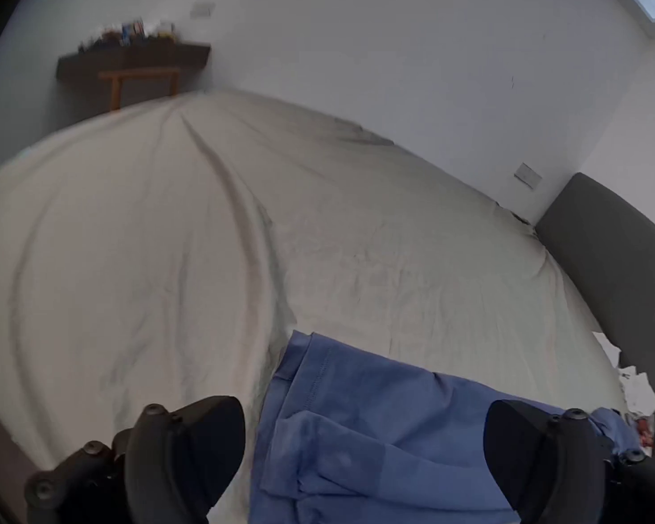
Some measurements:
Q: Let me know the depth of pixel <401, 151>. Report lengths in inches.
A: 45.1 in.
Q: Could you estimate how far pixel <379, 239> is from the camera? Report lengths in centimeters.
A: 42.2 cm.
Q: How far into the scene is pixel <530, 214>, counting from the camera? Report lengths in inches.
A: 48.3 in.
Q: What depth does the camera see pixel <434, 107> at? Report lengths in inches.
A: 42.1 in.
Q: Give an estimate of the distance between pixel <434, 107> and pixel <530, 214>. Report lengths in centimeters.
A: 89.0 cm.
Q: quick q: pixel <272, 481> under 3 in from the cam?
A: No.
